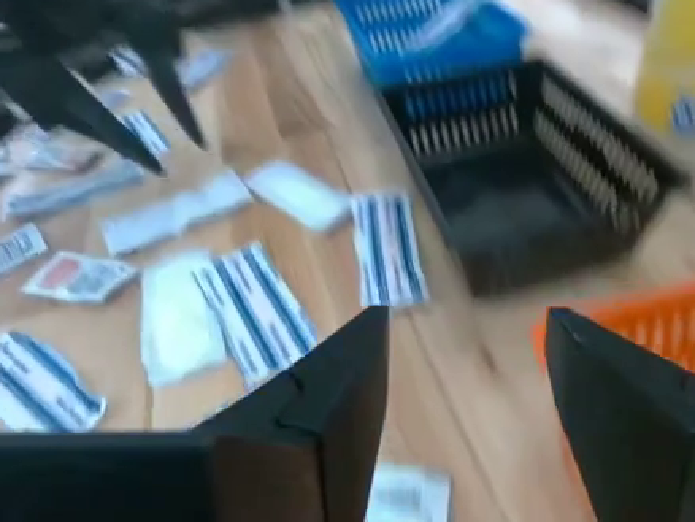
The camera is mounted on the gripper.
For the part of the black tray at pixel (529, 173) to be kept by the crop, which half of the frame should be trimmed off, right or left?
left
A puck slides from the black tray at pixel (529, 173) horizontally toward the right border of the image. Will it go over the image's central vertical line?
no
